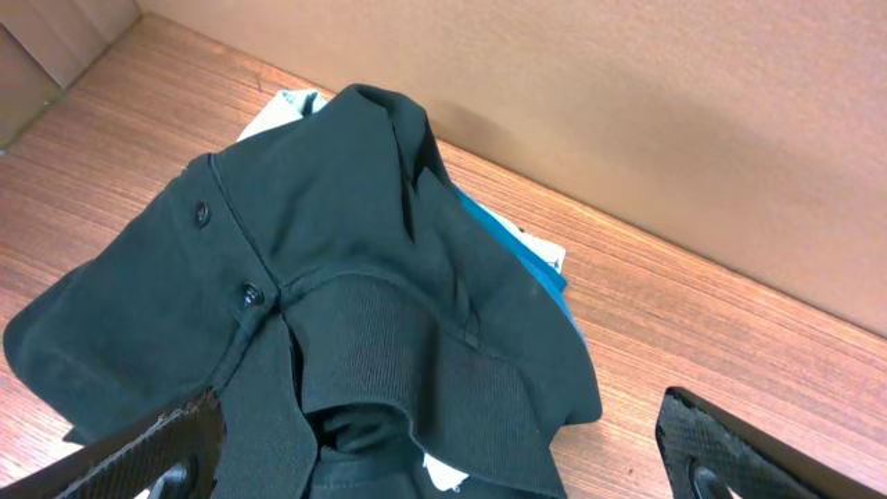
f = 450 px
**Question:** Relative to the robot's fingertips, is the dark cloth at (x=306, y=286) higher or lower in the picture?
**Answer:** Higher.

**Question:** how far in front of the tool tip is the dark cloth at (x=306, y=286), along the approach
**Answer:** 103mm.

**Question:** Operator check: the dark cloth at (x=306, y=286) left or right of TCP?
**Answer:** Left.

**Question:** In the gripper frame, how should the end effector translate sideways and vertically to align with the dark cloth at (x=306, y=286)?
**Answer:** 61mm to the left, 31mm down.

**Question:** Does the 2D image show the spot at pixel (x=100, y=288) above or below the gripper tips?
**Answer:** Above.

